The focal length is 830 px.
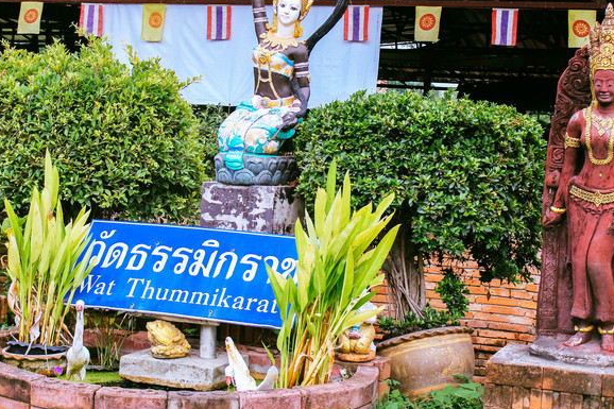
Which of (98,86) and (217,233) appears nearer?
(217,233)

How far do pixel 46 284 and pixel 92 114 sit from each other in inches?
59.6

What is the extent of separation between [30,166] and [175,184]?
108cm

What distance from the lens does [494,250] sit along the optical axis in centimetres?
587

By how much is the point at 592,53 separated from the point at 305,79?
1.89 m

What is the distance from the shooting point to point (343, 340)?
4693 mm

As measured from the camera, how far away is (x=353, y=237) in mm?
4176

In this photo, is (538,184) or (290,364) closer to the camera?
(290,364)

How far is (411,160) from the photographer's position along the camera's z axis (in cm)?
523

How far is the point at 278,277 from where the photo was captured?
4170 mm

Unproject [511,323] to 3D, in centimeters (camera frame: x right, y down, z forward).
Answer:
(185, 108, 756)

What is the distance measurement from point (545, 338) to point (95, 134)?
3266 mm

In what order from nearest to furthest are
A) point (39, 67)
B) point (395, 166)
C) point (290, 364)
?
point (290, 364), point (395, 166), point (39, 67)

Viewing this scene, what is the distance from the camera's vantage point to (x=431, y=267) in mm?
8359

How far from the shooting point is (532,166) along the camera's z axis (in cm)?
538

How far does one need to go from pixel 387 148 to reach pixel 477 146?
565 mm

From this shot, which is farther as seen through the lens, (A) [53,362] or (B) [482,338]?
(B) [482,338]

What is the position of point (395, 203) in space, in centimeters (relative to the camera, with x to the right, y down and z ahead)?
(57, -1, 531)

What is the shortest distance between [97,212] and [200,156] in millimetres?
953

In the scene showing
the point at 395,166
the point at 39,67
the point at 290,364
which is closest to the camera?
the point at 290,364

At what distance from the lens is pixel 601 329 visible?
4662 millimetres

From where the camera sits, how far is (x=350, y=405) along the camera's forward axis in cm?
414

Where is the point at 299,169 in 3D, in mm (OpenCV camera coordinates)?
(-55, -240, 5680)
